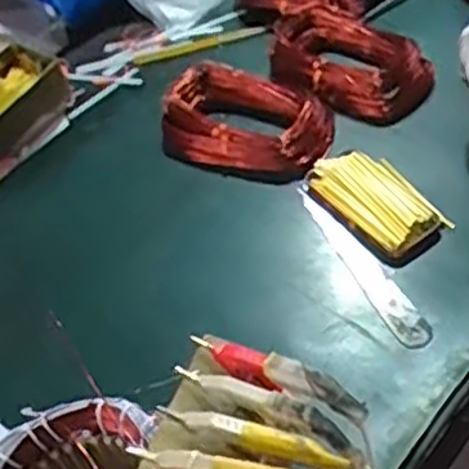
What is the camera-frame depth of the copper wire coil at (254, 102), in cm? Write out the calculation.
Edge pixels: (162, 98), (331, 144)
True size across the line of sight ~ 19.9 cm
Size in the image = sqrt((331 - 162)**2 + (144 - 98)**2) = 175 px
Focal length ~ 800 px
Depth = focal length * true size / size in the image = 800 * 19.9 / 175 = 91.0 cm
